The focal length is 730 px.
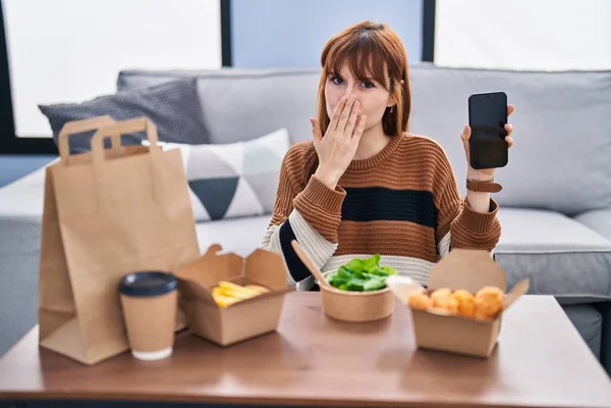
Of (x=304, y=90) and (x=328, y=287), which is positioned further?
(x=304, y=90)

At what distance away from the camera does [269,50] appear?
2996 mm

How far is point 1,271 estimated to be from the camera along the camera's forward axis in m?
2.04

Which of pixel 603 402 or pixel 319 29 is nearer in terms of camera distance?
pixel 603 402

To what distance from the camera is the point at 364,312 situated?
3.62ft

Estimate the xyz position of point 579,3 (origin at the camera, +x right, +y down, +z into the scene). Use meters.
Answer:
(1.08, -0.79, 2.88)

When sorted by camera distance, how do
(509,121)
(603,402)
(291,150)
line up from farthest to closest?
(509,121), (291,150), (603,402)

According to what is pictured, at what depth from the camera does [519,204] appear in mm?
2490

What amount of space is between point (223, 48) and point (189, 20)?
176mm

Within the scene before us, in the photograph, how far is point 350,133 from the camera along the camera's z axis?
4.66 ft

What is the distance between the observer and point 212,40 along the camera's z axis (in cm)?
302

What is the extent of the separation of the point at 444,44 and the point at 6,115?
1854mm

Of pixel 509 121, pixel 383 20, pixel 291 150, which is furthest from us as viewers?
pixel 383 20

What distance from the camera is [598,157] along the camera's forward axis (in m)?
2.48

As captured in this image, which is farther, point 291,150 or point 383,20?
point 383,20

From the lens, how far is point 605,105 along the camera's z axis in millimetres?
2518

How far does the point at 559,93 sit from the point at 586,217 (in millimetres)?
438

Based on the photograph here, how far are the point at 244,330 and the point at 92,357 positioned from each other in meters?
0.21

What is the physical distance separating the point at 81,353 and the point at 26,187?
1.49m

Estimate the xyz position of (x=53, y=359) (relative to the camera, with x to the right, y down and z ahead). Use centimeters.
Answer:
(-34, 21, 99)

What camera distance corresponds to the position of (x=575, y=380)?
918 millimetres

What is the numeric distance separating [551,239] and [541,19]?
46.5 inches

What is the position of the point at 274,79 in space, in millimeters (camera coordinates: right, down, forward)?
(-109, -439, 2570)
